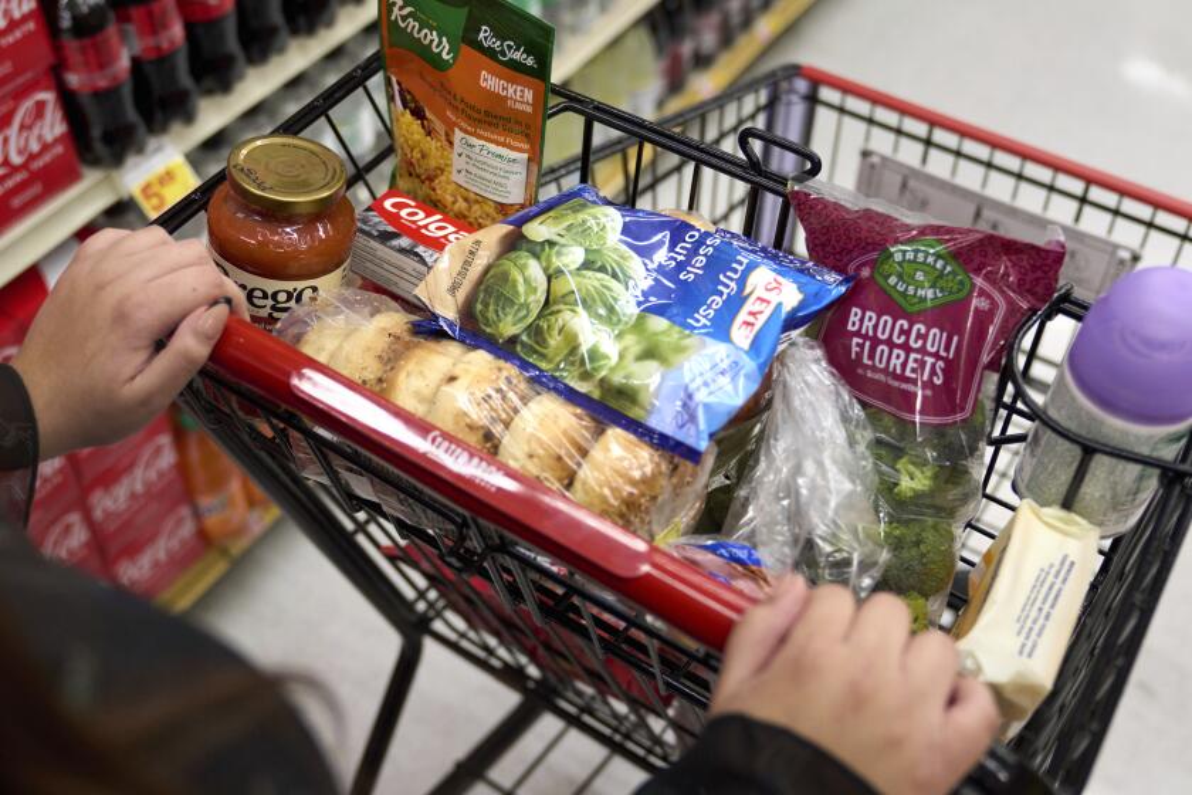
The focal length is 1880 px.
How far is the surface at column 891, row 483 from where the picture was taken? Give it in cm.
111.4 cm
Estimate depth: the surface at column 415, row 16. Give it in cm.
112.4 cm
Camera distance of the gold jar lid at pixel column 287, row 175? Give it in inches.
43.1 in
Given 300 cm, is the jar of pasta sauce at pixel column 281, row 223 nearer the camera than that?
yes
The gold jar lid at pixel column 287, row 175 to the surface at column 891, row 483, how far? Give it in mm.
397 mm
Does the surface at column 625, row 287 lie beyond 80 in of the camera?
no
